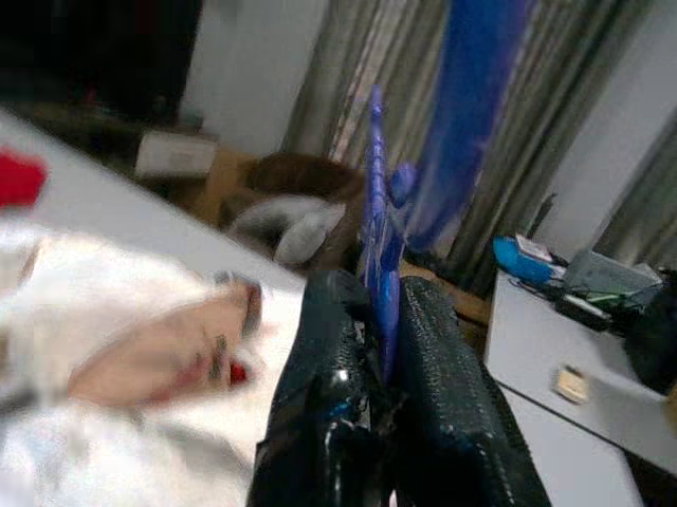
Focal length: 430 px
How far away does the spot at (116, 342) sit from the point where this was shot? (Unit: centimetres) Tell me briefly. Estimated at 32.1 cm.
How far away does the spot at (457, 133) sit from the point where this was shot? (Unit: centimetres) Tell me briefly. Estimated at 6.2 cm.
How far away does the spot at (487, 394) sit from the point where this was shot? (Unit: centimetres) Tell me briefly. Estimated at 6.1 cm.
